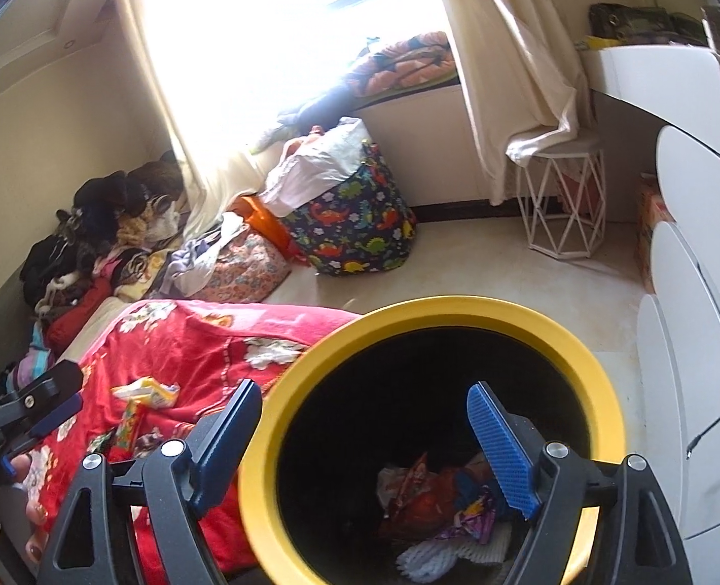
closer one? the point at <523, 457> / the point at <448, 519>
The point at <523, 457>, it seems.
Given the point at <294, 394> and the point at <172, 260>, return the one closer to the camera.
I'd say the point at <294, 394>.
Estimate how far from the lens the point at <288, 162> is. Measure in cm. A rough figure will do.
About 111 cm.
Now find how far the point at <216, 291> is from the point at <172, 260>. Measure in cm. A rough figure will do.
They're about 34 cm apart.
How much distance separates the camera from the point at <216, 291>? Measure in cm. A rough figure will do.
Looks like 136 cm.
Say the depth of the point at <267, 512>. Measure in cm. A rough figure will do.
It's roughly 17 cm from the lens.
Judging from the image, how far is the point at <523, 457> from the point at <267, 512>? Measure in cm. A rough figure will do.
The distance is about 18 cm.
